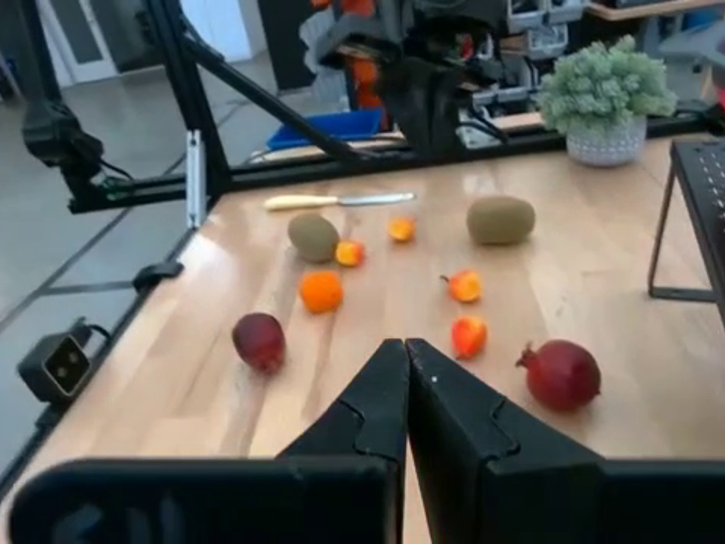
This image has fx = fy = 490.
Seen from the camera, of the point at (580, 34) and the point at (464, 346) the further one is the point at (580, 34).
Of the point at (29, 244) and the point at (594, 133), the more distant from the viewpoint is the point at (29, 244).
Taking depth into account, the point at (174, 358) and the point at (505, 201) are 369 millimetres apart.
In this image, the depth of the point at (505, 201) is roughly 517 millimetres.
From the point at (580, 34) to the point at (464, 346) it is 2231 millimetres.
